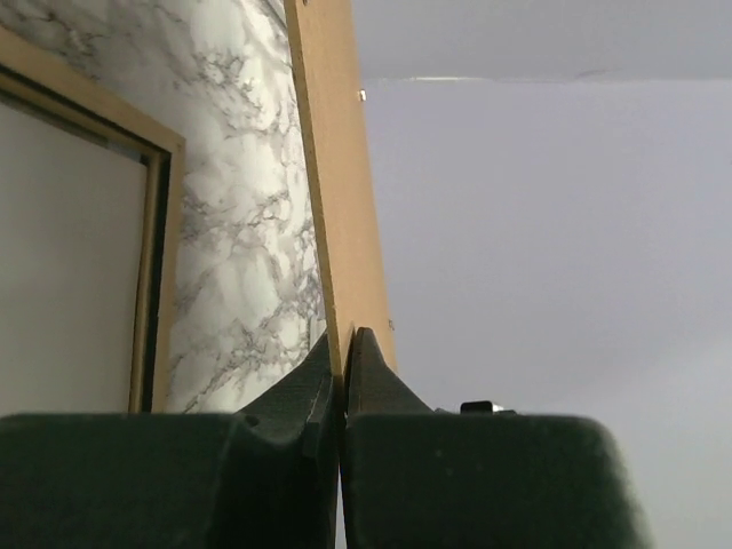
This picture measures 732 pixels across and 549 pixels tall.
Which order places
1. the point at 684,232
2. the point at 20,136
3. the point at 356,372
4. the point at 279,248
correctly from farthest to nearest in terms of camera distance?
the point at 684,232, the point at 279,248, the point at 20,136, the point at 356,372

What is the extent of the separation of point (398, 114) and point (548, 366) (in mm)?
493

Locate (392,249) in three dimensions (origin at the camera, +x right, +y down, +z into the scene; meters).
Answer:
(0.039, -0.052, 0.775)

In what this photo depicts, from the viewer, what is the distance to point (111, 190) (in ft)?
0.885

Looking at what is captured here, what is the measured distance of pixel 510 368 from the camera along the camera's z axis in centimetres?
75.3

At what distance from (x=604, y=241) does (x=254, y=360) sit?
57.1cm

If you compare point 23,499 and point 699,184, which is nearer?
point 23,499

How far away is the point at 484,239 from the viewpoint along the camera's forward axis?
29.56 inches

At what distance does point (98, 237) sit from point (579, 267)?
68.2 centimetres

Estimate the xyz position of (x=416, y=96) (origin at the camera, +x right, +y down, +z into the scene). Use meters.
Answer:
(0.080, -0.312, 0.759)

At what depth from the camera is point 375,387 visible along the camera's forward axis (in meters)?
0.093

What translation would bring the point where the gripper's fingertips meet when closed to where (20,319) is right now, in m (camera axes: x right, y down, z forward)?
(-0.165, 0.001, 0.068)

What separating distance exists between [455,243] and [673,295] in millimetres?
350

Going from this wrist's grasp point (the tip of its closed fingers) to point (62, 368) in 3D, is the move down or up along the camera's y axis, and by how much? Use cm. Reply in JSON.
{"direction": "down", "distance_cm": 3.0}

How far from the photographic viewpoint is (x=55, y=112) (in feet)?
0.744

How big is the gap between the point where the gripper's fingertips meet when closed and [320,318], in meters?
0.635

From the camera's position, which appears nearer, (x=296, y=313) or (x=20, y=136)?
(x=20, y=136)

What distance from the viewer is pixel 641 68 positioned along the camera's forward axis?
0.666m

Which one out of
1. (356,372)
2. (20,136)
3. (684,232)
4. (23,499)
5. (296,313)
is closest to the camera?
(23,499)

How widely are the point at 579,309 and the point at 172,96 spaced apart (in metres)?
0.657

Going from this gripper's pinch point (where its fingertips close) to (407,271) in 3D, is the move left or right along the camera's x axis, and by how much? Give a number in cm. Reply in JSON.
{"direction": "right", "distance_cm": 7.2}

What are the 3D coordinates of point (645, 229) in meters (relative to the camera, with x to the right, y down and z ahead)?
(0.438, -0.081, 0.705)

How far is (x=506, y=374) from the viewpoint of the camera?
2.475ft

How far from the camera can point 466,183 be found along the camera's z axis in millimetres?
752

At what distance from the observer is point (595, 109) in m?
0.710

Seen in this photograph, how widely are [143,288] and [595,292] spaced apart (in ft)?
2.197

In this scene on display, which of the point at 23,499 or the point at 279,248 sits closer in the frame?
the point at 23,499
